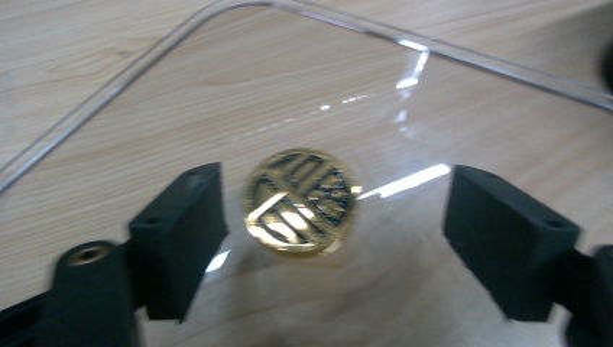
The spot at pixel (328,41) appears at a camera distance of 17.6 cm.
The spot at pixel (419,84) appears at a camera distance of 15.6 cm.
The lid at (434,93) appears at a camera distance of 15.3 cm.
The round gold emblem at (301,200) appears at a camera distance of 8.9 cm.
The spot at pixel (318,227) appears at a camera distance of 8.5 cm.
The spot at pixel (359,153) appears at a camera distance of 13.6 cm.
